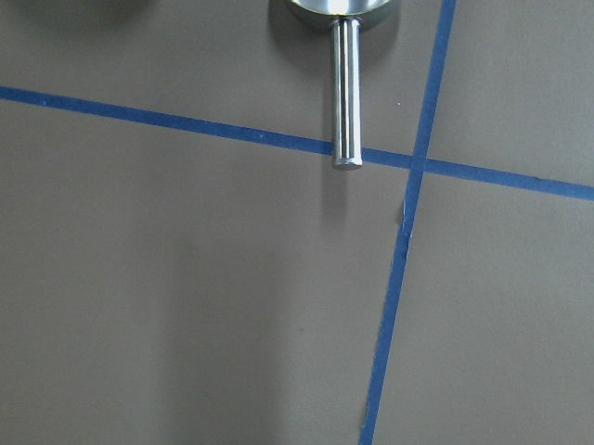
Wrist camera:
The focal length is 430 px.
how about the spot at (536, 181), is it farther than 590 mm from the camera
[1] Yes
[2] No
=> [2]
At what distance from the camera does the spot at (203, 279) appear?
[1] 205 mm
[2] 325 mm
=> [2]
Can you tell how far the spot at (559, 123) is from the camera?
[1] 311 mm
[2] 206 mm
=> [1]
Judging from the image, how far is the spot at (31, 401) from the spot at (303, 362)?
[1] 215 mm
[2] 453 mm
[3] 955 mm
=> [1]
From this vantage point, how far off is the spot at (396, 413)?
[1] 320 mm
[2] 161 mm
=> [1]
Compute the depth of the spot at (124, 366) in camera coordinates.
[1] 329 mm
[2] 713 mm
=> [1]
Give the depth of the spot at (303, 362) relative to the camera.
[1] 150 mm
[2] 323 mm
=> [2]
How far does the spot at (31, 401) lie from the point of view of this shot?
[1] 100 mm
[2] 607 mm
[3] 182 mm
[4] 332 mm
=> [4]
